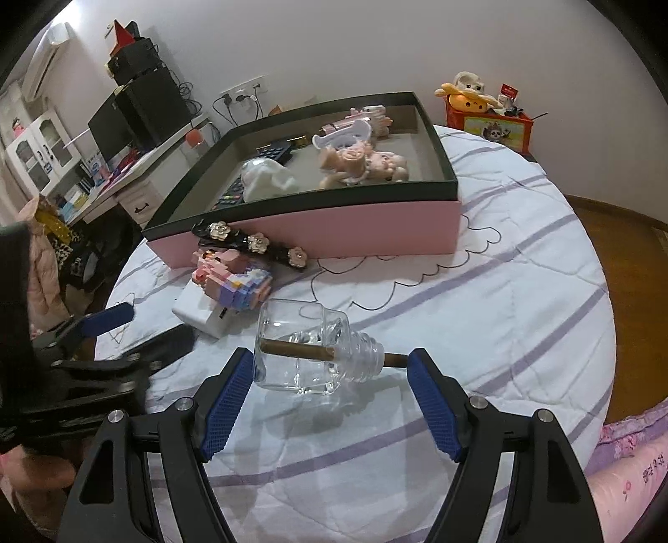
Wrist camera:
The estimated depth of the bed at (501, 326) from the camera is 0.127 m.
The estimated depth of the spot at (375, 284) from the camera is 0.171 m.
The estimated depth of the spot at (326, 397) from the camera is 0.134 m.
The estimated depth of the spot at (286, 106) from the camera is 0.968 m.
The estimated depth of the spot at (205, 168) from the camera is 0.289 m.
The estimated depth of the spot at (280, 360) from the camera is 0.111 m.
